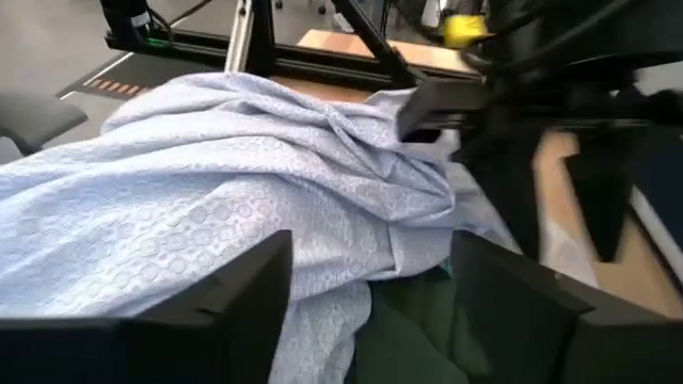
- What's the remaining forward stroke to the pale garment at pixel (213,192)?
- 6.7 cm
- What's the horizontal offset of the pale garment at pixel (213,192) from the tool tip in this view?
- 7.5 cm to the left
